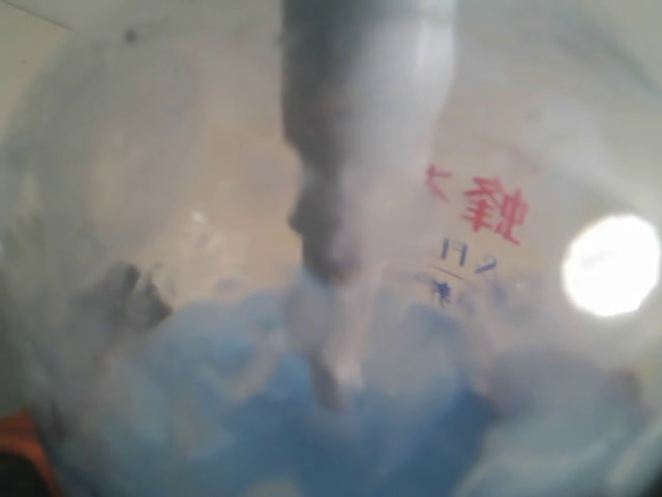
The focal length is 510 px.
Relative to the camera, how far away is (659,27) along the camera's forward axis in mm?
359

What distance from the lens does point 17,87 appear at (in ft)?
1.287

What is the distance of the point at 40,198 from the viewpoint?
304mm

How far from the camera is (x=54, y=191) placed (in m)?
0.310

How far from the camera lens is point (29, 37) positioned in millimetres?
457

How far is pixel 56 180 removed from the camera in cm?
31.6

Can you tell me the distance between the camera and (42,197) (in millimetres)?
305

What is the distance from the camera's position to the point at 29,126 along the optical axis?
35.4cm
